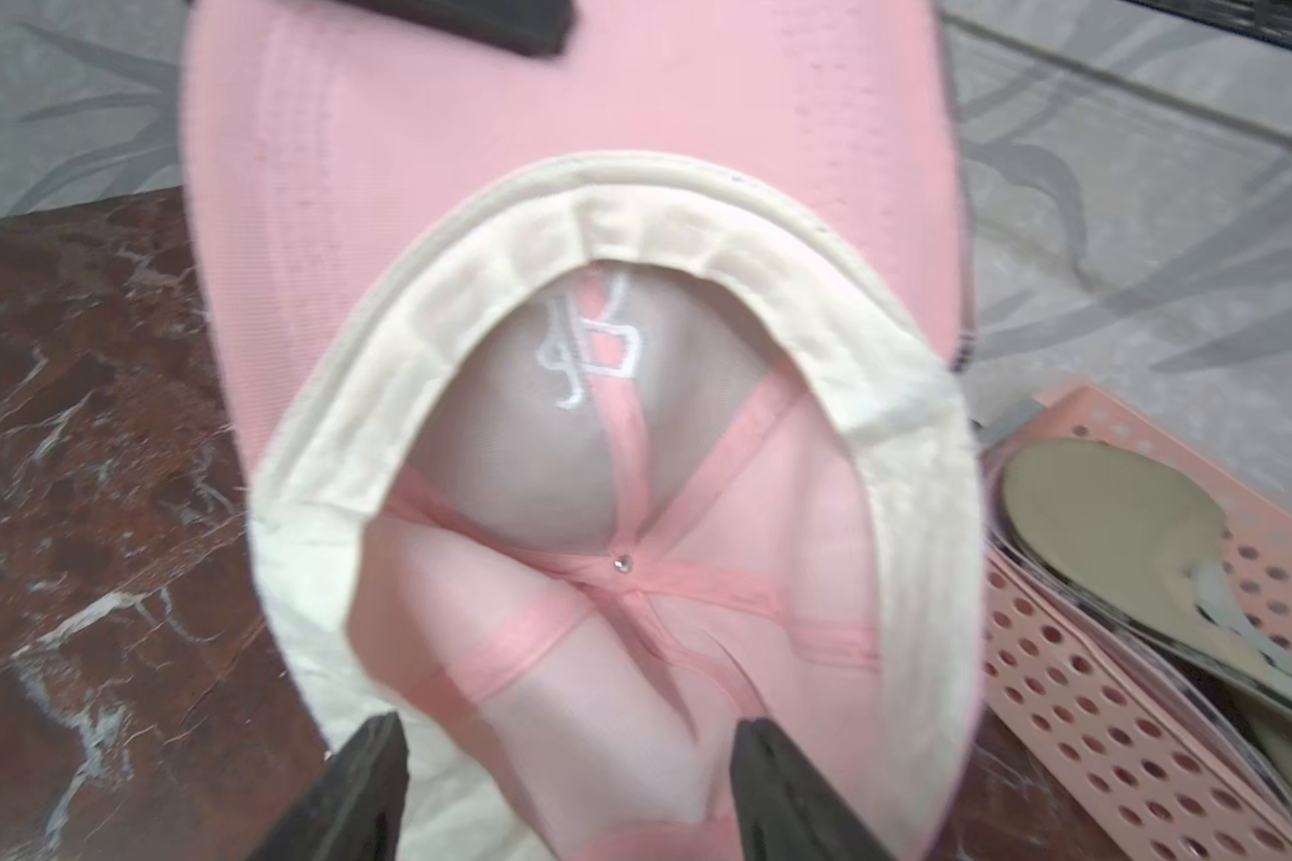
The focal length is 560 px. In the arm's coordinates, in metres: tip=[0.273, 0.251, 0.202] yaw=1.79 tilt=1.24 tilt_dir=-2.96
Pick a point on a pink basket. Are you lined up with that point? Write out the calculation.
Pink basket: at (1211, 842)
Where the gripper would land if it went straight down: (534, 829)
Offset right in the image ≈ 0.301 m
Offset up in the image ≈ 0.020 m, after correcting for the viewing angle (in raw pixels, the point is below the landing spot)
Image right, in the arm's axes = (cos(yaw), sin(yaw)) = (cos(1.79), sin(1.79)) = (-0.217, 0.976)
Image up, in the arm's axes = (-sin(yaw), cos(yaw)) = (-0.976, -0.217)
Move = offset right × image right + offset up × image up = 0.301 × (-0.217, 0.976) + 0.020 × (-0.976, -0.217) = (-0.085, 0.289) m
New position = tip + move = (0.273, 0.251) + (-0.085, 0.289) = (0.188, 0.540) m
Distance to move = √((-0.085)² + 0.289²) = 0.301 m
Lined up (within 0.02 m)? 0.301 ≥ 0.02, so no
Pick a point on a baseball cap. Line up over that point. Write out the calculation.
Baseball cap: at (586, 290)
Where the gripper would land if it went straight down: (534, 829)
Offset right in the image ≈ 0.003 m
Offset up in the image ≈ 0.107 m
Image right, in the arm's axes = (cos(yaw), sin(yaw)) = (cos(1.79), sin(1.79)) = (-0.217, 0.976)
Image up, in the arm's axes = (-sin(yaw), cos(yaw)) = (-0.976, -0.217)
Move = offset right × image right + offset up × image up = 0.003 × (-0.217, 0.976) + 0.107 × (-0.976, -0.217) = (-0.105, -0.020) m
New position = tip + move = (0.273, 0.251) + (-0.105, -0.020) = (0.168, 0.231) m
Distance to move = √((-0.105)² + (-0.020)²) = 0.107 m
Lined up before moving (within 0.02 m)? 0.107 ≥ 0.02, so no
